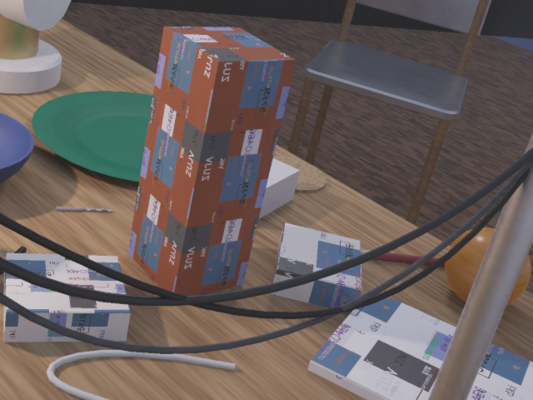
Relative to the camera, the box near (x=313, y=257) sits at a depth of 709 millimetres.
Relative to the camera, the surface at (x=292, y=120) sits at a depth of 3120 millimetres.
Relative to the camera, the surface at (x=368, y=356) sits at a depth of 625 millimetres.
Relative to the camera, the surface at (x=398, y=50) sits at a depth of 4460 millimetres.
